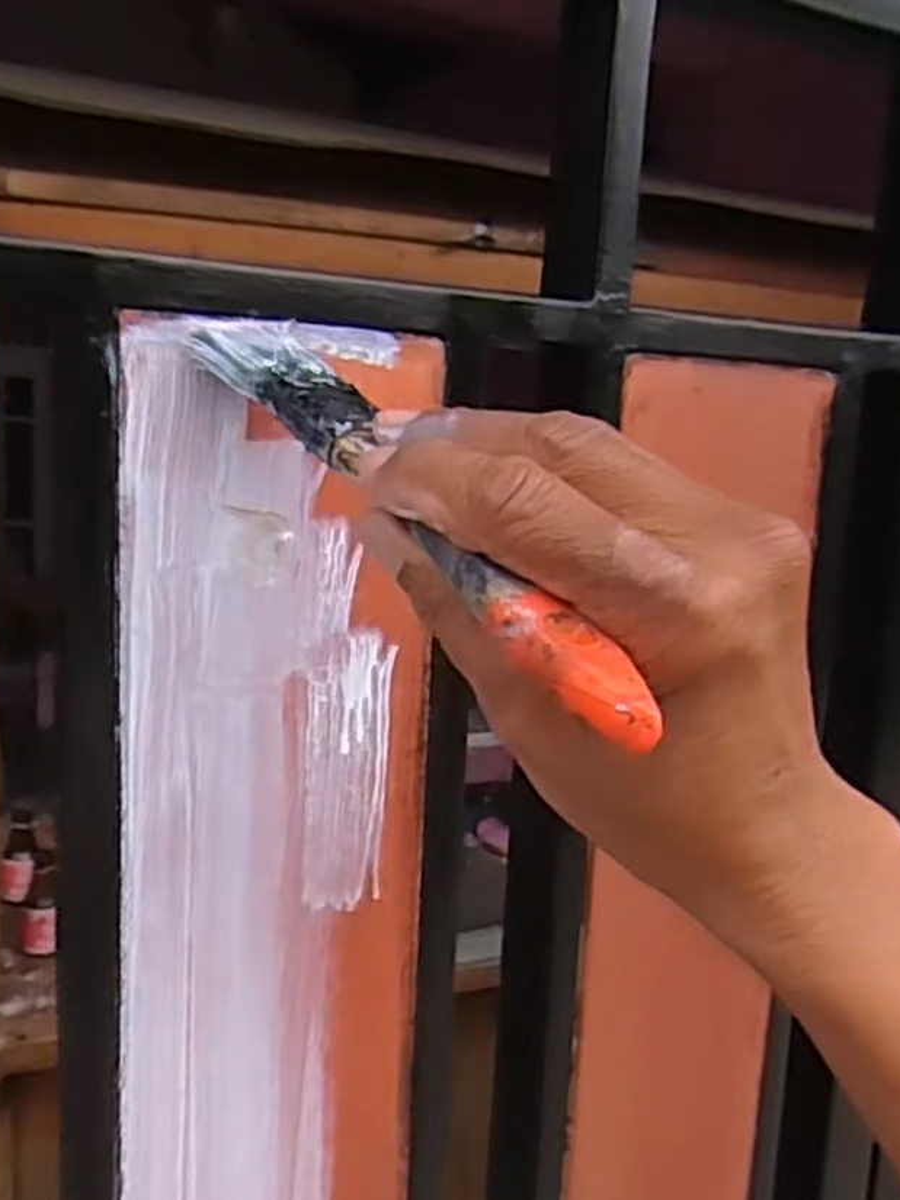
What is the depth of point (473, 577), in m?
0.22
